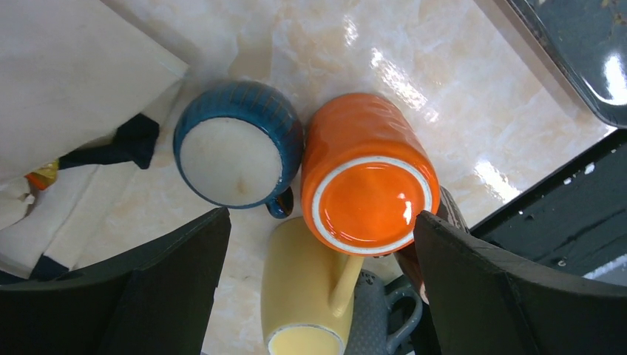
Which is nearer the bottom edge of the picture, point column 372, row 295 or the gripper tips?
point column 372, row 295
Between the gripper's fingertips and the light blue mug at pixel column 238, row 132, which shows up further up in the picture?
the light blue mug at pixel column 238, row 132
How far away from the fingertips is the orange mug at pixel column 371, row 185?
approximately 45 millimeters
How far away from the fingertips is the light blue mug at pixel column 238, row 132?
approximately 76 millimeters
